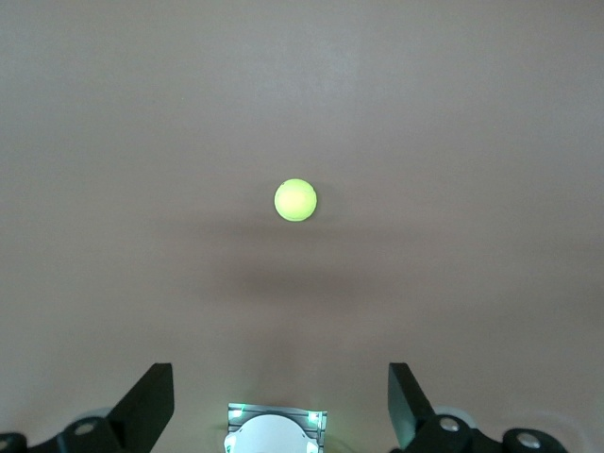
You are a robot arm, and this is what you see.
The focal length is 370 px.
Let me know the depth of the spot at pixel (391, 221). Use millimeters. Roughly 603 mm.
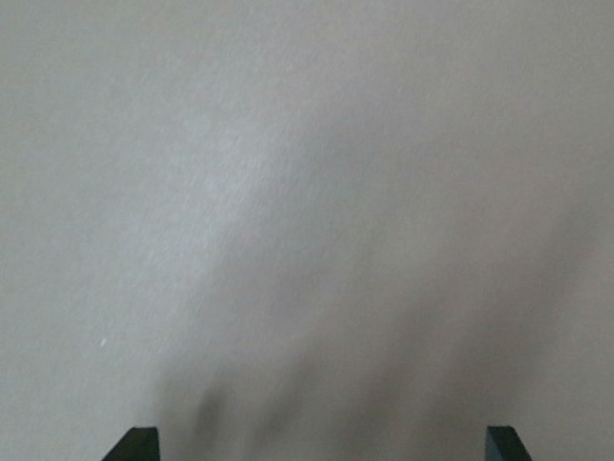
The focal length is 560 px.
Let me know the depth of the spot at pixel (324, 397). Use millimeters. Roughly 188 mm.
